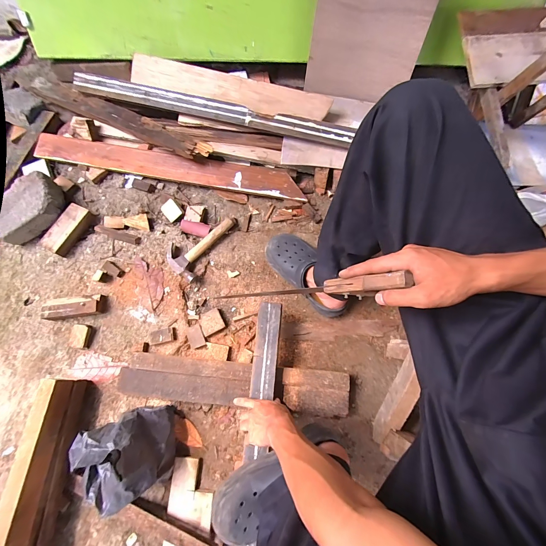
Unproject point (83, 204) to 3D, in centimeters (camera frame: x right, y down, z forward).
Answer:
(-59.1, -21.4, 85.8)

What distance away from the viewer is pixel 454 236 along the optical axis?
0.339 metres

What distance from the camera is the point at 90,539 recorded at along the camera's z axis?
0.615 metres

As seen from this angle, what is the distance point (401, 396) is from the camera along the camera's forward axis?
572mm

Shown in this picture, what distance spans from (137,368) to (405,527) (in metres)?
0.623

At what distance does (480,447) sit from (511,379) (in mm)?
82

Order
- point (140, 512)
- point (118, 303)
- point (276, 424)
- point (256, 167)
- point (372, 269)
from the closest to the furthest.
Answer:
point (372, 269) < point (276, 424) < point (140, 512) < point (118, 303) < point (256, 167)

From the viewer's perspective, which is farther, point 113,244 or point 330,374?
point 113,244

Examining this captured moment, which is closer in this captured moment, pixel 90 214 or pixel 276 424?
pixel 276 424

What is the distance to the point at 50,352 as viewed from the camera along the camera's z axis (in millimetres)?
734

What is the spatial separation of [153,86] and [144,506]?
44.59 inches

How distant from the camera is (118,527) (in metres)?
0.622

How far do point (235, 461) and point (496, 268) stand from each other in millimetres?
679

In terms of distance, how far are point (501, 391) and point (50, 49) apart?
143.2cm

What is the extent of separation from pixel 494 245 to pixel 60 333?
0.966 metres

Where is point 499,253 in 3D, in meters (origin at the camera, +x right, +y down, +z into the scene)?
(0.266, -0.023, 0.322)

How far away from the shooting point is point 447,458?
30.9 cm

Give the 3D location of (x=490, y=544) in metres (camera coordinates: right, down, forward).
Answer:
(0.205, 0.256, 0.259)

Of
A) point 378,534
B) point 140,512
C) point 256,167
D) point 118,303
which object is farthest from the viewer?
point 256,167

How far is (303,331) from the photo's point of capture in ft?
2.424

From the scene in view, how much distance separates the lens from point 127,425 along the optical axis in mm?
560

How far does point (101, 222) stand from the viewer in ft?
2.745
